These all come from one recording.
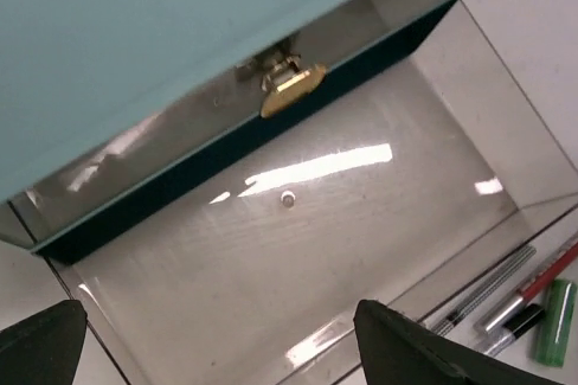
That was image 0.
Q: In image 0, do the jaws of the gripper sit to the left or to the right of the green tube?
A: left
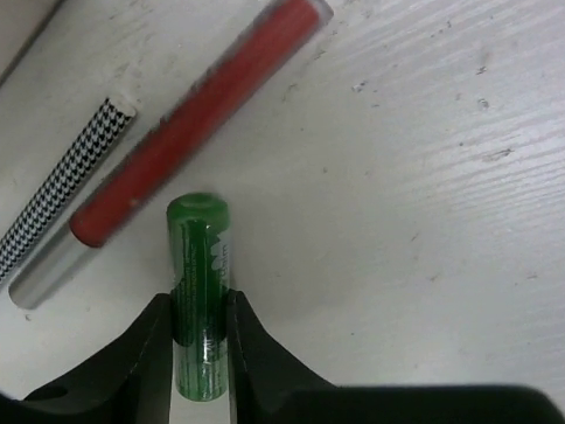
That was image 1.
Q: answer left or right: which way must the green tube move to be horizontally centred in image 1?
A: right
